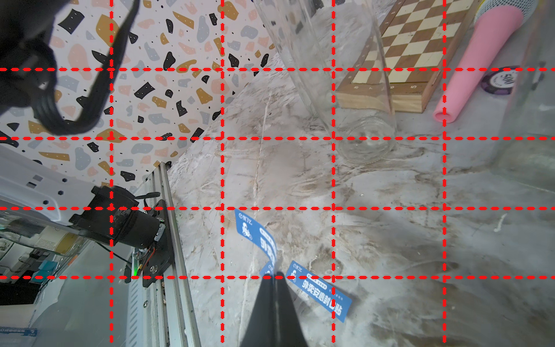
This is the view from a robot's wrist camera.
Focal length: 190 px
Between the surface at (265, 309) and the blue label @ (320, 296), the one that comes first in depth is the surface at (265, 309).
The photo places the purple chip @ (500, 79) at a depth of 8 inches.
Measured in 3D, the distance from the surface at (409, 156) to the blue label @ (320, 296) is 7 inches.
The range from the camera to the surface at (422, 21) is 11 inches.
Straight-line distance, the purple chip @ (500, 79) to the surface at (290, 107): 12 inches.
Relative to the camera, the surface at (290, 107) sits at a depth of 16 inches.
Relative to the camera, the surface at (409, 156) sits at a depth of 9 inches.
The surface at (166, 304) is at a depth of 12 inches.
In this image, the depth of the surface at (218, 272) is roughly 11 inches.
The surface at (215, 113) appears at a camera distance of 27 inches.
